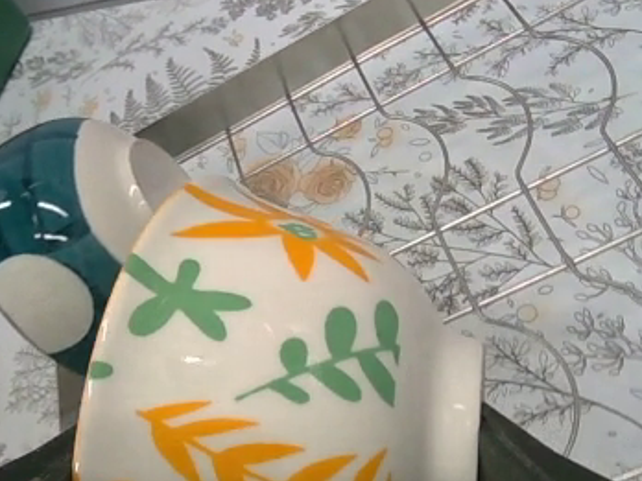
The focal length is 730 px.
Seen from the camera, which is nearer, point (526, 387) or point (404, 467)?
point (404, 467)

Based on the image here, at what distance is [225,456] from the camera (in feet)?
0.327

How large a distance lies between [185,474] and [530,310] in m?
0.251

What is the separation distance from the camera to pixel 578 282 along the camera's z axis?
1.054ft

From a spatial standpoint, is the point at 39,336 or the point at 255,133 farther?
the point at 255,133

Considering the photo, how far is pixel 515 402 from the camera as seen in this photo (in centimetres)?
30.3

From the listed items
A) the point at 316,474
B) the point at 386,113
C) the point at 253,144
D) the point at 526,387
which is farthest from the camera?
the point at 253,144

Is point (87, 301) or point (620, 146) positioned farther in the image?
point (620, 146)

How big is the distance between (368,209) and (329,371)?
28.5cm

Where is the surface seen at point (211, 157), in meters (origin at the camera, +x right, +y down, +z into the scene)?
(-0.069, -0.051, 0.462)

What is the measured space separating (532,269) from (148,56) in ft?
1.135

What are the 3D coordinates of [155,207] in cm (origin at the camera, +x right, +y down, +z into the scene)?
(-6.5, -1.3, 28.6)

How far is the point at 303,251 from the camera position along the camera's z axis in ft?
0.398

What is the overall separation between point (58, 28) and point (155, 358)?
596 millimetres

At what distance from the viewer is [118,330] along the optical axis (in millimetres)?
105

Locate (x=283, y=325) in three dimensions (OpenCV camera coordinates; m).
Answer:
(-0.006, 0.013, 0.110)

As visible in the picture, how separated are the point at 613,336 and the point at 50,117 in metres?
0.441

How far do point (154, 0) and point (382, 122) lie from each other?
26.7 cm

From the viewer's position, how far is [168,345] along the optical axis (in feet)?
0.344

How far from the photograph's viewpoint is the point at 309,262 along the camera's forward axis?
120 millimetres

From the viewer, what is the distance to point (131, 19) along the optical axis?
587mm

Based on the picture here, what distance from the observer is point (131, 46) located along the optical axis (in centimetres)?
56.7

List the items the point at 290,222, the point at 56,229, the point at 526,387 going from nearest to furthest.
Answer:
1. the point at 290,222
2. the point at 56,229
3. the point at 526,387
